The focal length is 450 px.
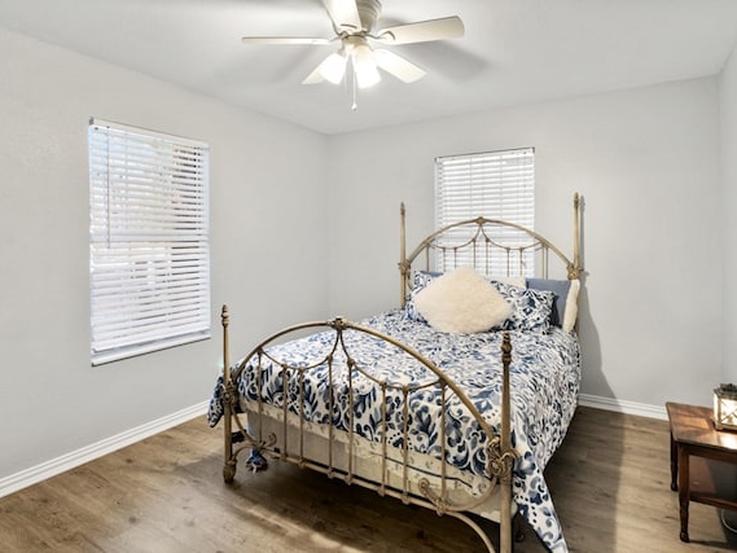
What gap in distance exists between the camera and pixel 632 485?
2443 millimetres

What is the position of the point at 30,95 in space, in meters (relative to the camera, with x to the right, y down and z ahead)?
(-1.87, -1.01, 2.50)

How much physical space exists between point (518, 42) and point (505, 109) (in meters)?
1.28

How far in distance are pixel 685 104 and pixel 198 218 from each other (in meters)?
3.66

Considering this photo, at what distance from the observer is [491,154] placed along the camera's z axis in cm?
391

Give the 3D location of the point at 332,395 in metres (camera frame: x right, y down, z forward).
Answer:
(-0.17, 0.57, 2.14)

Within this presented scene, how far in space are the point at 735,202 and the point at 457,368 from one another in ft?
6.64

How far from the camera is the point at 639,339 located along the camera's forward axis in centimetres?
341

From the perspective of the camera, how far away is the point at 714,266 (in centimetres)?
315

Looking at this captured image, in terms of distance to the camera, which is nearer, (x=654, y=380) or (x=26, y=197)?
(x=26, y=197)

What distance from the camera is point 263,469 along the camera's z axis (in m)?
2.63

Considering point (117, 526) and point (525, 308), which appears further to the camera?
point (525, 308)

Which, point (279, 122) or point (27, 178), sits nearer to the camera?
point (27, 178)

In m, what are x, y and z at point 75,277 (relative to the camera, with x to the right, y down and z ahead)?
(-1.77, 0.01, 2.73)

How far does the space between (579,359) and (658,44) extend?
218cm

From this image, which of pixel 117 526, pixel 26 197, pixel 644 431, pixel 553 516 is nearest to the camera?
pixel 553 516

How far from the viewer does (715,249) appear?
10.3 ft

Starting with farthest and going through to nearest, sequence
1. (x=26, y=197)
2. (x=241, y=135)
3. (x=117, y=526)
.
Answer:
1. (x=241, y=135)
2. (x=26, y=197)
3. (x=117, y=526)

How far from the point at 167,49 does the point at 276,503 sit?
8.61 ft

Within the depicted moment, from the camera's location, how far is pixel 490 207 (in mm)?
3939

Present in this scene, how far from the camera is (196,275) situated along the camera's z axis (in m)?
3.50

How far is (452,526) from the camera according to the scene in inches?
82.3

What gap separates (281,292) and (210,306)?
32.3 inches
